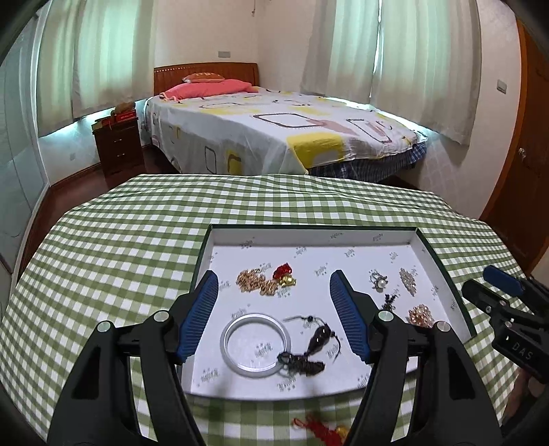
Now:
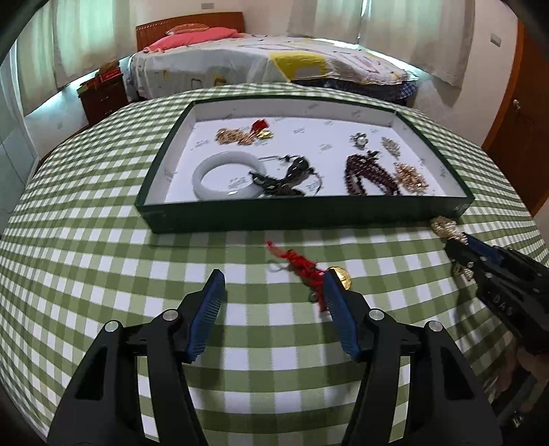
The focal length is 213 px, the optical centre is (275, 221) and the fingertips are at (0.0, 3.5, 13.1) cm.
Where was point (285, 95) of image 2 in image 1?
[309, 225]
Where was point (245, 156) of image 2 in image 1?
[269, 321]
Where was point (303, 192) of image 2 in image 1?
[324, 363]
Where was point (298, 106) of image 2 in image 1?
[321, 236]
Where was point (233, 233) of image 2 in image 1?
[262, 402]
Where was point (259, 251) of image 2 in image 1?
[285, 417]
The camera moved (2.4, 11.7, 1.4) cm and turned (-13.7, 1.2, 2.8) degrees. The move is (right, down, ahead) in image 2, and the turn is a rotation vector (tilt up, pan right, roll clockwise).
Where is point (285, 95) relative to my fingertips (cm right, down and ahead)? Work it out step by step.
In image 1: (309, 225)
Lens distortion: too large to triangulate
Estimated depth ≈ 26.7 cm
Right of the camera ≈ 1.5 cm
Down from the camera ≈ -18.1 cm
From the fingertips = (right, down, depth) - fingertips = (1.5, -18.1, 26.7) - (0.0, 3.5, 13.1) = (1.5, -21.6, 13.6) cm
Between the fingers? no
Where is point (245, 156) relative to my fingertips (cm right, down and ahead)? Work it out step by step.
In image 1: (269, 321)
Lens distortion: too large to triangulate
Estimated depth ≈ 20.6 cm
Right of the camera ≈ -3.0 cm
Down from the camera ≈ -6.5 cm
From the fingertips = (right, down, depth) - fingertips = (-3.0, -6.5, 20.6) - (0.0, 3.5, 13.1) = (-3.0, -10.0, 7.5) cm
Between the fingers? no
